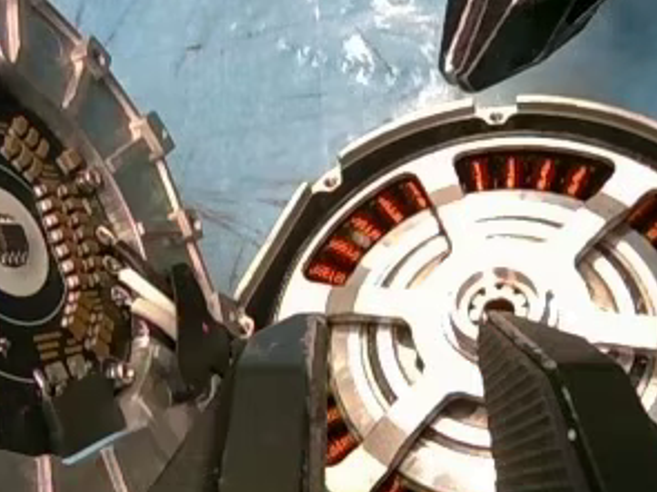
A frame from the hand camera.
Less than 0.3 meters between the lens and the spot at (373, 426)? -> Yes
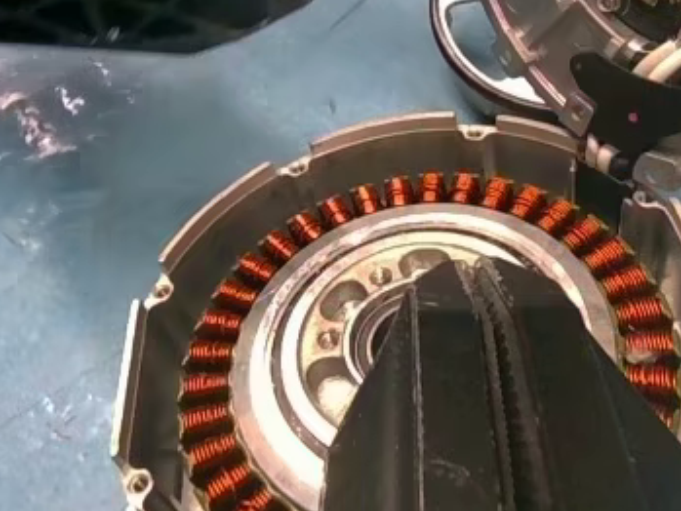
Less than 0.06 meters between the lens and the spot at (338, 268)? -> No
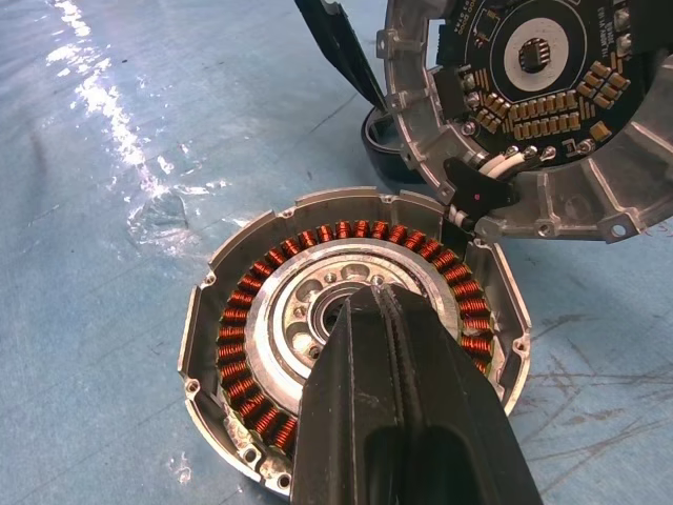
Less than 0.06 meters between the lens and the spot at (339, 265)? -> No
